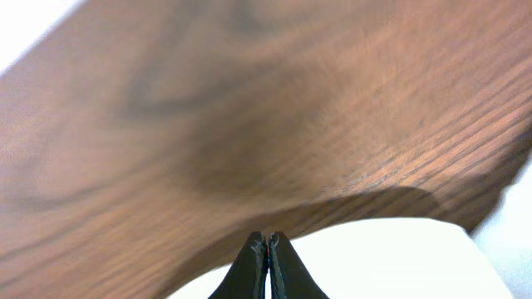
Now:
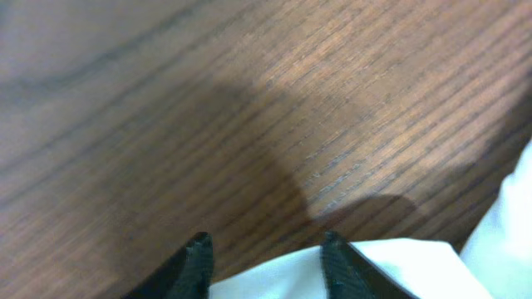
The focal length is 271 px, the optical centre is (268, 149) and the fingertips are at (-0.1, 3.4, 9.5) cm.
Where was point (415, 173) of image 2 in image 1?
[440, 178]
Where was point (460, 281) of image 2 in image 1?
[469, 257]
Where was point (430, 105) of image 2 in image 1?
[454, 129]
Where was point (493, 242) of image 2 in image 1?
[497, 232]
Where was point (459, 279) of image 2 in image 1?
[468, 255]
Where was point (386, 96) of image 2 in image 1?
[420, 122]
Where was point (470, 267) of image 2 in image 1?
[478, 248]
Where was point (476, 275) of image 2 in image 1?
[482, 254]
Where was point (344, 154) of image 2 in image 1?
[386, 162]
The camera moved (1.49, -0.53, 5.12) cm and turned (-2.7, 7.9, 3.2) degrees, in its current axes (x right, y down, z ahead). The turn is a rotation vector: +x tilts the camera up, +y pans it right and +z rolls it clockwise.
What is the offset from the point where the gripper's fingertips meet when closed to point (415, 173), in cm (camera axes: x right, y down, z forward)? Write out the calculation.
Match in image 1: (440, 178)
Lens distortion: small
Without the rotation = (440, 178) rotated by (2.7, -7.9, -3.2) degrees = (392, 156)
Parallax in x = 392 − 415 = -23 px
Pixels from centre = 392 − 268 = 124 px
Depth = (focal length × move right − pixels from centre × move ahead) ÷ parallax = (271 × 1.49 − 124 × 5.12) ÷ (-23) = (403.79 − 634.88) ÷ (-23) = -231.09 ÷ (-23) = 10.0 cm
Right of the camera = (x − centre x) × depth ÷ focal length = (415 − 268) × 10.0 ÷ 271 = 5.4 cm
Down from the camera = (y − centre y) × depth ÷ focal length = (173 − 149) × 10.0 ÷ 271 = 0.9 cm
From the fingertips = (right, down, depth) − fingertips = (5.4, 0.9, 10.0) − (-0.1, 3.4, 9.5) = (5.5, -2.5, 0.5) cm
Is that point where the fingertips would close? no
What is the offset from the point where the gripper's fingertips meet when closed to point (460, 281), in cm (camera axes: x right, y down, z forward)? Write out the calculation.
Match in image 1: (469, 257)
Lens distortion: small
Without the rotation = (469, 257) rotated by (2.7, -7.9, -3.2) degrees = (418, 225)
Parallax in y = 225 − 281 = -56 px
Pixels from centre = 225 − 149 = 76 px
Depth = (focal length × move down − pixels from centre × move ahead) ÷ parallax = (271 × (-0.53) − 76 × 5.12) ÷ (-56) = (-143.63 − 389.12) ÷ (-56) = -532.75 ÷ (-56) = 9.5 cm
Right of the camera ≈ 6.9 cm
Down from the camera ≈ 4.7 cm
From the fingertips = (right, down, depth) − fingertips = (6.9, 4.7, 9.5) − (-0.1, 3.4, 9.5) = (7.0, 1.3, 0.0) cm
Is that point where the fingertips would close? no
